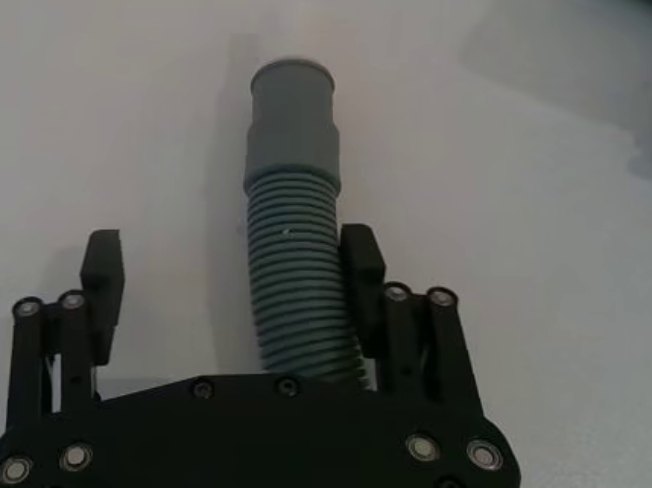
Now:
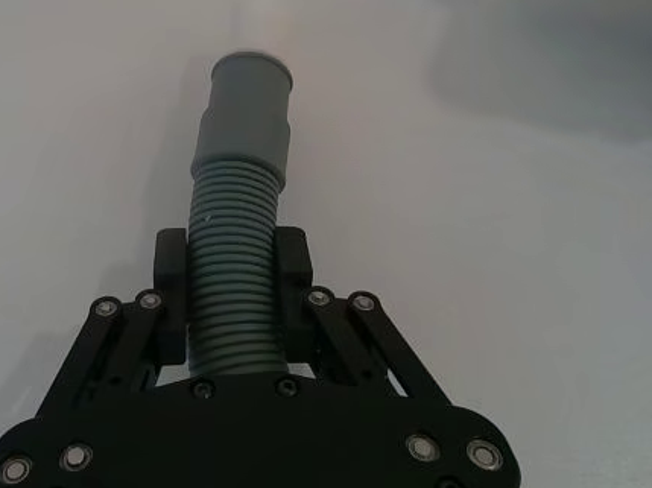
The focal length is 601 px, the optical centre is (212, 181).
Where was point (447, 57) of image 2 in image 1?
[495, 46]
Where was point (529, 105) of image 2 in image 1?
[574, 105]
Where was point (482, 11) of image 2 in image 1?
[535, 5]
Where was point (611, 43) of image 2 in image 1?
out of view
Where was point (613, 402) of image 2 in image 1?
[630, 409]
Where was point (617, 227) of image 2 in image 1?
out of view
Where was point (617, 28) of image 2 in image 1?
out of view
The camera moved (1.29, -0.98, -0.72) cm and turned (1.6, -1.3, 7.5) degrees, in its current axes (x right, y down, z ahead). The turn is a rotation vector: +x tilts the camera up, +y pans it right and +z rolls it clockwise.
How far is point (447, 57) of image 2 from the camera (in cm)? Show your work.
In image 1: (495, 46)
Lens distortion: small
Corrected for the turn = (495, 46) rotated by (-1.6, 1.3, -7.5) degrees = (491, 25)
Disparity in x = 491 - 447 = 44 px
Pixels from centre = 491 - 212 = 279 px
Depth = (focal length · move right - pixels from centre · move ahead) / disparity = (601 · 1.29 - 279 · (-0.72)) / 44 = (775.29 - (-200.88)) / 44 = 976.17 / 44 = 22.2 cm
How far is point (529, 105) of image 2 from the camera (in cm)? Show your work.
In image 1: (574, 105)
Lens distortion: small
Corrected for the turn = (574, 105) rotated by (-1.6, 1.3, -7.5) degrees = (579, 73)
Disparity in x = 579 - 529 = 50 px
Pixels from centre = 579 - 212 = 367 px
Depth = (focal length · move right - pixels from centre · move ahead) / disparity = (601 · 1.29 - 367 · (-0.72)) / 50 = (775.29 - (-264.24)) / 50 = 1039.53 / 50 = 20.8 cm
